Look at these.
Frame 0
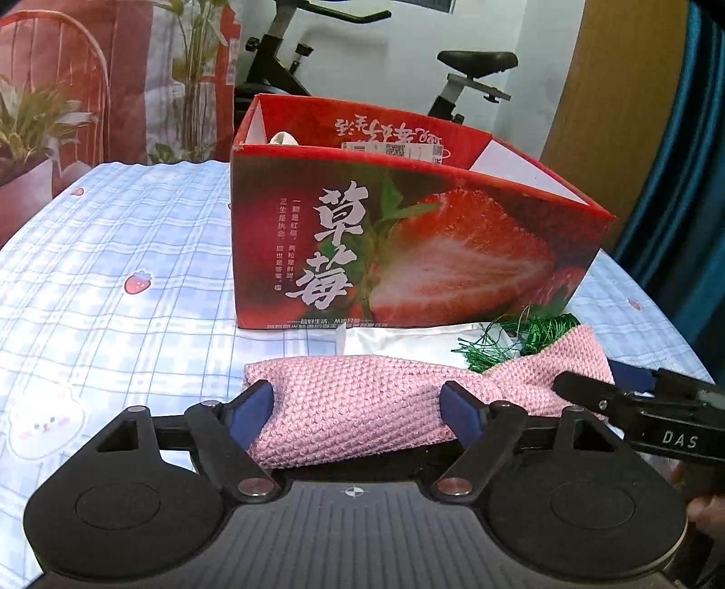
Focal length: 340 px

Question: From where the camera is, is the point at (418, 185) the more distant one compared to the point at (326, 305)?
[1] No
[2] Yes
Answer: [1] No

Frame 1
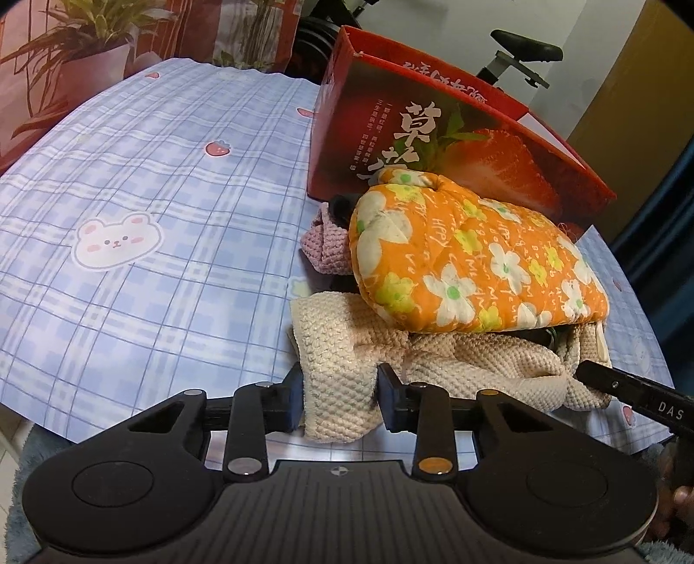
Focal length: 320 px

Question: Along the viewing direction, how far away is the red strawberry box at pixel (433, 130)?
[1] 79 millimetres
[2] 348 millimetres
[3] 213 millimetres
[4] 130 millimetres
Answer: [3] 213 millimetres

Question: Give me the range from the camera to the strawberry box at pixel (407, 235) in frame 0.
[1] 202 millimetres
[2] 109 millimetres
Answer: [1] 202 millimetres

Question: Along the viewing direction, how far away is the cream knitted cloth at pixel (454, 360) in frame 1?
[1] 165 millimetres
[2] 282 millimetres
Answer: [1] 165 millimetres

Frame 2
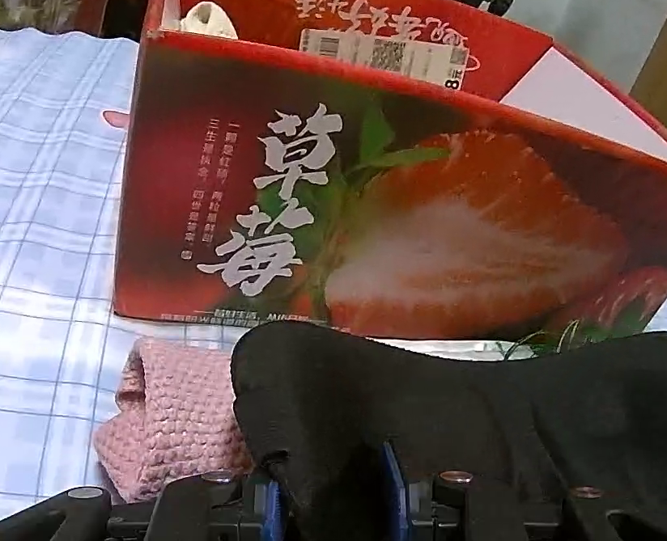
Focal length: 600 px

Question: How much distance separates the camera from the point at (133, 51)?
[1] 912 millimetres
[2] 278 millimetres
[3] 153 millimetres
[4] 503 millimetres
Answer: [4] 503 millimetres

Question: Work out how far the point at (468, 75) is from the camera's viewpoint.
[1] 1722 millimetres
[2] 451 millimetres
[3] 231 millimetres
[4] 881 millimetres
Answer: [2] 451 millimetres

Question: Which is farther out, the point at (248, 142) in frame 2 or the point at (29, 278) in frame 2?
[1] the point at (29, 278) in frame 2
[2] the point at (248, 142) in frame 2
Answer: [1] the point at (29, 278) in frame 2

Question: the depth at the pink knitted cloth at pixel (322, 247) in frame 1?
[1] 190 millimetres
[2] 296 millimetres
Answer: [1] 190 millimetres

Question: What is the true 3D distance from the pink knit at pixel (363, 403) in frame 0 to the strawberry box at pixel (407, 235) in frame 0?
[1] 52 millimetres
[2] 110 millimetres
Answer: [2] 110 millimetres

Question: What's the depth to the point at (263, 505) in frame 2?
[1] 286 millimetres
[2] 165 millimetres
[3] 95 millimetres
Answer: [3] 95 millimetres

